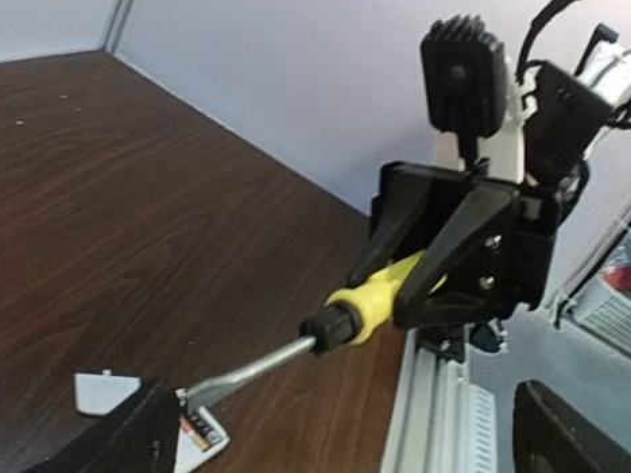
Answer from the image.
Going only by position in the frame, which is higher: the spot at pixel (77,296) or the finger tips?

The spot at pixel (77,296) is higher in the frame.

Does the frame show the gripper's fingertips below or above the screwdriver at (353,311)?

The gripper's fingertips appear below the screwdriver at (353,311) in the frame.

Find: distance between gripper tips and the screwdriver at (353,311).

It measures 5.1 centimeters.

